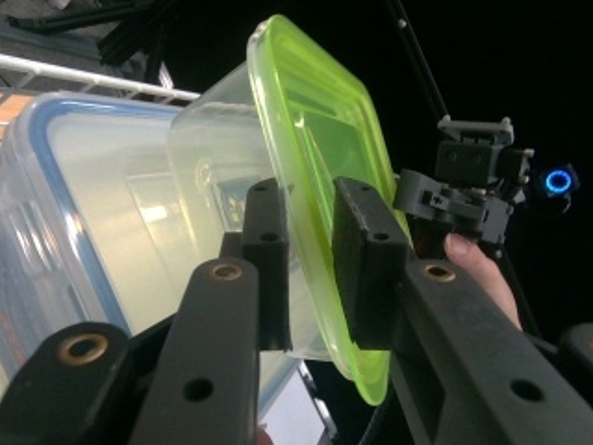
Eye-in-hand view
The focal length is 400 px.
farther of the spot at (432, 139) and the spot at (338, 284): spot at (432, 139)
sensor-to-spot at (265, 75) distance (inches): 4.0
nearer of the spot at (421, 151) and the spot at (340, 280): spot at (340, 280)
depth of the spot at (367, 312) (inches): 3.3
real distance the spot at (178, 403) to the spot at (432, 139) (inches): 49.9
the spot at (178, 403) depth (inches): 1.9
